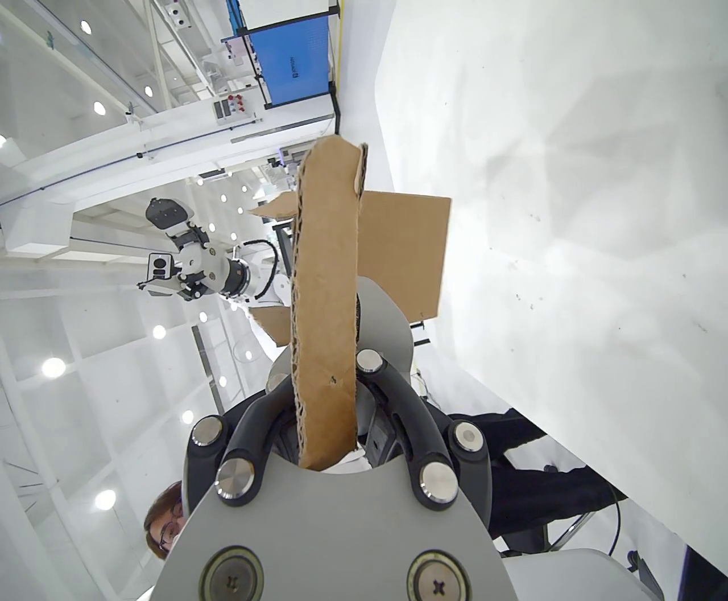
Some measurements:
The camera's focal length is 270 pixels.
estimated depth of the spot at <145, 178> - 3.0 metres
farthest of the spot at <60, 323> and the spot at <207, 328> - the spot at <207, 328>
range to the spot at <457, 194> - 0.4 metres
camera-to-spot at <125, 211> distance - 3.8 metres
